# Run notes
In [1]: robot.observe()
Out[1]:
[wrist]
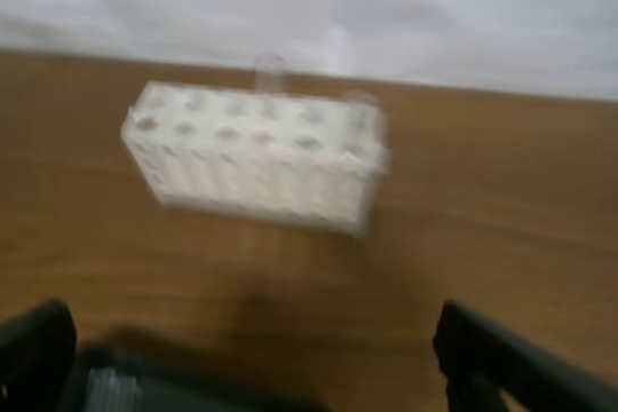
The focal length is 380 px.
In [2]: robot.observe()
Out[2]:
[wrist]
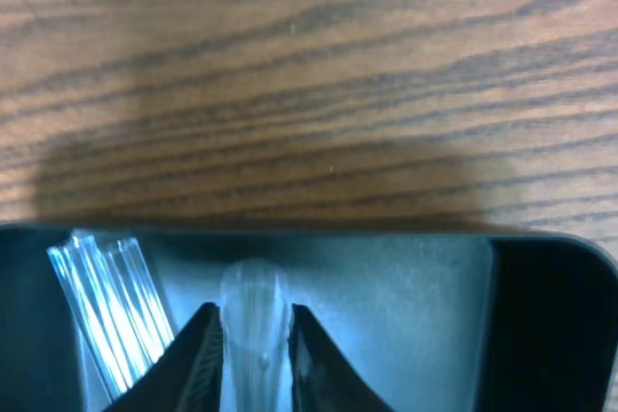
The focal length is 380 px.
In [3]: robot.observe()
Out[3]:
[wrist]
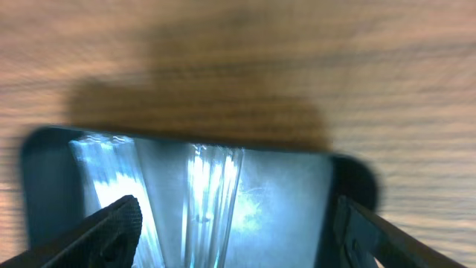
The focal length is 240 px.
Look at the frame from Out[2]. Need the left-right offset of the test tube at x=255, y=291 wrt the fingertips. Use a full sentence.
For the fingers to line up with the test tube at x=255, y=291, the hand should shift 0.1 in left.
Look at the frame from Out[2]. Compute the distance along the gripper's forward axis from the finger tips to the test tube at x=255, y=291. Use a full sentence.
Along the tool axis, the test tube at x=255, y=291 sits beyond the tool tip by 1.5 in.
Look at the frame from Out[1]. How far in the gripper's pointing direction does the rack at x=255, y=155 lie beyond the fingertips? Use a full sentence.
Along the gripper's pointing direction, the rack at x=255, y=155 lies ahead of the fingertips by 7.1 in.
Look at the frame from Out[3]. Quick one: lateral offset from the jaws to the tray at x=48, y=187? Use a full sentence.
Relative to the jaws, the side-to-side position of the tray at x=48, y=187 is 4.9 in left.
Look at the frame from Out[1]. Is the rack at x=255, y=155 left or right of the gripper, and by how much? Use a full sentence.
To be in line with the rack at x=255, y=155, the fingertips should slide 0.5 in left.
